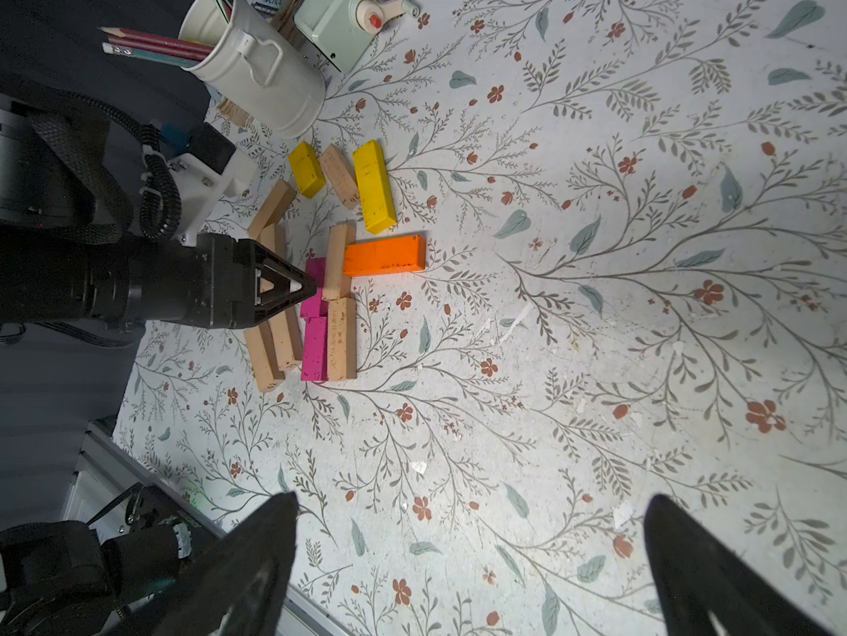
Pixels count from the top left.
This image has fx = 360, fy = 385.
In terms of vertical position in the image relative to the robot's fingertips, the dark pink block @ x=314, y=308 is further up.
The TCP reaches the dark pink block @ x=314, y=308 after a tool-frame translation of 167 mm to the left, 74 mm down and 269 mm forward.
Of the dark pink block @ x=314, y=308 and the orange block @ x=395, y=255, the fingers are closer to the orange block.
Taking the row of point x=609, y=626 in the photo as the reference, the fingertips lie above it.
